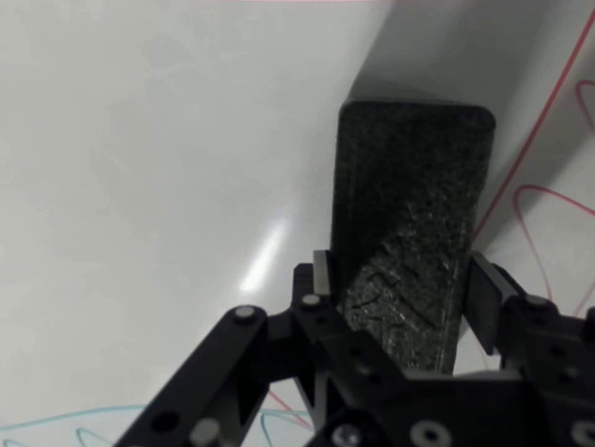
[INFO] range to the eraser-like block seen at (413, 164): 5.6 in
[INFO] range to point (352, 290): 6.1 in
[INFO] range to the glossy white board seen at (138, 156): 7.4 in
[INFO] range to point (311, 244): 7.6 in
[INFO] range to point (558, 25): 6.0 in
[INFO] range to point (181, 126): 7.1 in
